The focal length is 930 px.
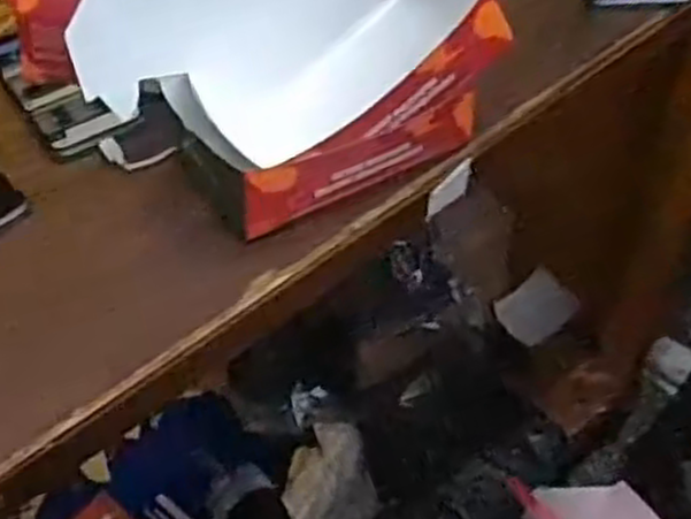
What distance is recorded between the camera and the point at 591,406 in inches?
54.44

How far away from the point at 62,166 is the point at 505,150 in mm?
735

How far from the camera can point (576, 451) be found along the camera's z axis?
1.429 metres

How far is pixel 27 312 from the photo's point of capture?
572mm

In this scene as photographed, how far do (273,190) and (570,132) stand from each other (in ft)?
2.194

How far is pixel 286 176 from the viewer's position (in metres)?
0.558

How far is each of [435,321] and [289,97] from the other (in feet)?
1.627

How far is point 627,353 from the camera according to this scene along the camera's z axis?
1315 millimetres

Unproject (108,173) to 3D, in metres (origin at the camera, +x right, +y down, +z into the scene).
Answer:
(-0.170, -0.062, 0.641)

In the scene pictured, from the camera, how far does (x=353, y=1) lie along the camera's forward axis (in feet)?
2.102

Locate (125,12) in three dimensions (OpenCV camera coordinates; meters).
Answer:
(-0.141, -0.159, 0.569)

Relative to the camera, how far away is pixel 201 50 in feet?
2.013

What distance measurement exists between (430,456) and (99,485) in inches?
15.34

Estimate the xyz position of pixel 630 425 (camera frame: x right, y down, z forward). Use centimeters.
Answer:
(37.5, 22.0, 136.1)

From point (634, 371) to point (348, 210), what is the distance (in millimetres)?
827

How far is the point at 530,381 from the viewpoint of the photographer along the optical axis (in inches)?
55.62

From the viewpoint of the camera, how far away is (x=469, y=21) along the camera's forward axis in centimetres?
55.6
